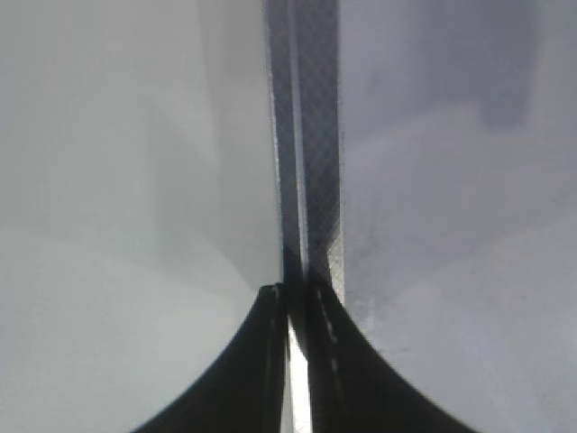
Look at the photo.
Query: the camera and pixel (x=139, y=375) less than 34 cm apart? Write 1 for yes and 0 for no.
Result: 1
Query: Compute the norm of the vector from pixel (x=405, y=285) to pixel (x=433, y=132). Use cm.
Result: It comes to 4.1 cm.
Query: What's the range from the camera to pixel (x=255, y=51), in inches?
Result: Somewhere near 4.1 in.
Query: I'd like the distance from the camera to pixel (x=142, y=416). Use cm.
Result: Close to 14.1 cm.
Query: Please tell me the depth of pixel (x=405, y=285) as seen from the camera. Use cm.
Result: 11.9 cm or so.
